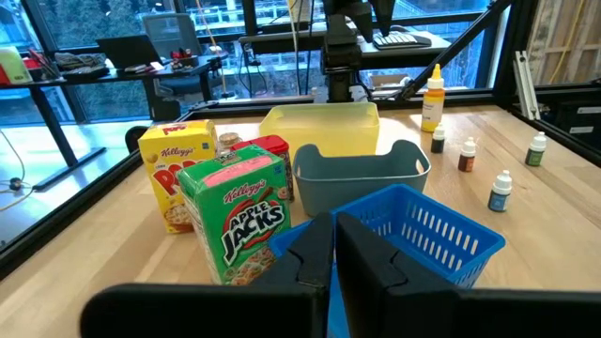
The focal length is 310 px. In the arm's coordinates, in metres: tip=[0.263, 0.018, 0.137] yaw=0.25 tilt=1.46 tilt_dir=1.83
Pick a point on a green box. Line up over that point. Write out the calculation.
Green box: pixel (235, 191)
Where the gripper would land: below the image
Offset right in the image: about -0.063 m
Offset up in the image: about 0.105 m
Image right, in the arm's axes = (cos(yaw), sin(yaw)) = (cos(0.25), sin(0.25)) = (0.969, 0.247)
Image up, in the arm's axes = (-sin(yaw), cos(yaw)) = (-0.247, 0.969)
Move = offset right * image right + offset up * image up = -0.063 * (0.969, 0.247) + 0.105 * (-0.247, 0.969) = (-0.087, 0.086) m
Goal = tip + move = (0.263, 0.018) + (-0.087, 0.086) = (0.176, 0.104) m
Distance to move = sqrt((-0.087)^2 + 0.086^2) = 0.122 m
Lined up before moving (within 0.02 m)? 0.122 >= 0.02, so no
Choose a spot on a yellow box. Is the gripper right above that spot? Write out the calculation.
Yellow box: pixel (178, 145)
Where the gripper would land: below the image
Offset right in the image: about -0.142 m
Offset up in the image: about 0.201 m
Image right, in the arm's axes = (cos(yaw), sin(yaw)) = (cos(0.25), sin(0.25)) = (0.969, 0.247)
Image up, in the arm's axes = (-sin(yaw), cos(yaw)) = (-0.247, 0.969)
Move = offset right * image right + offset up * image up = -0.142 * (0.969, 0.247) + 0.201 * (-0.247, 0.969) = (-0.187, 0.160) m
Goal = tip + move = (0.263, 0.018) + (-0.187, 0.160) = (0.076, 0.178) m
Distance to move = sqrt((-0.187)^2 + 0.160^2) = 0.246 m
Lined up (within 0.02 m)? 0.246 >= 0.02, so no
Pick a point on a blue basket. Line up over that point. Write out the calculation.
Blue basket: pixel (447, 242)
Where the gripper would land: below the image
Offset right in the image: about 0.111 m
Offset up in the image: about 0.127 m
Image right, in the arm's axes = (cos(yaw), sin(yaw)) = (cos(0.25), sin(0.25)) = (0.969, 0.247)
Image up, in the arm's axes = (-sin(yaw), cos(yaw)) = (-0.247, 0.969)
Move = offset right * image right + offset up * image up = 0.111 * (0.969, 0.247) + 0.127 * (-0.247, 0.969) = (0.076, 0.150) m
Goal = tip + move = (0.263, 0.018) + (0.076, 0.150) = (0.339, 0.168) m
Distance to move = sqrt(0.076^2 + 0.150^2) = 0.168 m
Lined up before moving (within 0.02 m)? 0.168 >= 0.02, so no
